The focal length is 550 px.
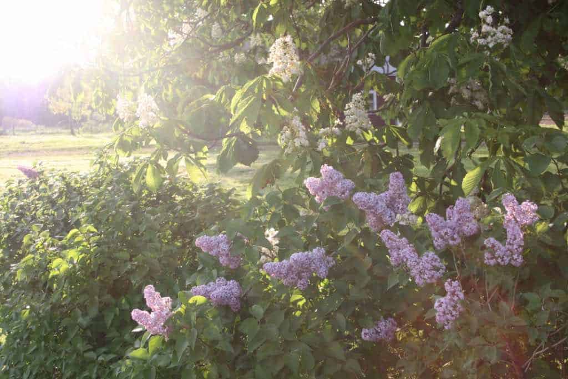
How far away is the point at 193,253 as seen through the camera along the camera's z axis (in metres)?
3.95

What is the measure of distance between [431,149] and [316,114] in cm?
78

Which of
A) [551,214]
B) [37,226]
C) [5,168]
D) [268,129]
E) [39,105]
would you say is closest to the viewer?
[551,214]

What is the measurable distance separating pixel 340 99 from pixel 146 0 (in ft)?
6.70

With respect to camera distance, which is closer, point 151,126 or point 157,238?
point 151,126

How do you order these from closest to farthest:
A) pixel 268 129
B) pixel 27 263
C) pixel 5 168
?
pixel 268 129 → pixel 27 263 → pixel 5 168

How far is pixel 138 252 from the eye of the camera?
3615 mm

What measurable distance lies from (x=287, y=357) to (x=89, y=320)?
5.32ft

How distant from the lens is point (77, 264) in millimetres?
3268

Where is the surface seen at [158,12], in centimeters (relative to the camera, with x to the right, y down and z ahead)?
(-131, -185, 579)

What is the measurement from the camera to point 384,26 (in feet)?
10.3

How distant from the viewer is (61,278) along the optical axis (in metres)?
3.23

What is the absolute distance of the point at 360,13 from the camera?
4102mm

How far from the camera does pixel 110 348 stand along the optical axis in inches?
128

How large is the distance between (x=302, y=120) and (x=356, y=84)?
1.31 meters

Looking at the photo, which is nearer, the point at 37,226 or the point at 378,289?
the point at 378,289

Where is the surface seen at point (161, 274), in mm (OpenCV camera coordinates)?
(-768, 534, 3469)

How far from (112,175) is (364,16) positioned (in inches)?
94.8

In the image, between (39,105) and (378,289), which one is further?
(39,105)

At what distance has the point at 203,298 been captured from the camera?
2.18 meters

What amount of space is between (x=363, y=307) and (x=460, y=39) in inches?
54.4

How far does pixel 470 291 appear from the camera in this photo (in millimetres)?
2369

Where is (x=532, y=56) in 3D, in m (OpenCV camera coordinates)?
(1.64, -0.87, 3.64)
